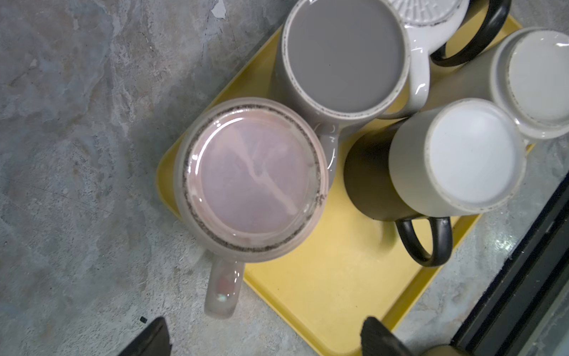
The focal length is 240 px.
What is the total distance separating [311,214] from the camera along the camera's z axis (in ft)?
0.417

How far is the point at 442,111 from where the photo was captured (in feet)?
0.527

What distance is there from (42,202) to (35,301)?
8.7cm

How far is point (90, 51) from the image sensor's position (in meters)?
0.230

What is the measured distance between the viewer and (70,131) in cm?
21.9

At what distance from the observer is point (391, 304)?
0.815 feet

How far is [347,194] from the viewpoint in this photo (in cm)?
25.3

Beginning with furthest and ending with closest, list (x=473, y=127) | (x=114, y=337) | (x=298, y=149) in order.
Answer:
1. (x=114, y=337)
2. (x=473, y=127)
3. (x=298, y=149)

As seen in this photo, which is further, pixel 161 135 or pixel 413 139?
pixel 161 135

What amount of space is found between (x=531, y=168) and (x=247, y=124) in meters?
0.334

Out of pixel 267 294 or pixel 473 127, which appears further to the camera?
pixel 267 294

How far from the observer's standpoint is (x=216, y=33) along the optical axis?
25.2cm

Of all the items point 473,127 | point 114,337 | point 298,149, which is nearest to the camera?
point 298,149

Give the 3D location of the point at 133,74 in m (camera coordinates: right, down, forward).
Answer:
(-0.152, -0.097, 0.234)

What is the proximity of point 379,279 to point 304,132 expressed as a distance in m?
0.189

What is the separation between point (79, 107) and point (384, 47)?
270mm

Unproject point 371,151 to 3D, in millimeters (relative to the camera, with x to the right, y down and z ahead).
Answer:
(73, -20, 214)

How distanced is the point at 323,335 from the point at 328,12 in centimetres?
25.1

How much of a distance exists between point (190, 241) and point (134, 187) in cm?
7.4

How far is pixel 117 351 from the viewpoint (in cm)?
20.6

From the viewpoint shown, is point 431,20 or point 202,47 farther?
point 202,47

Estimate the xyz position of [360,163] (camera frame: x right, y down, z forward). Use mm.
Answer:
(68, -12, 227)

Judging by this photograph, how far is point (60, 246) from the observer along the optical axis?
208 mm
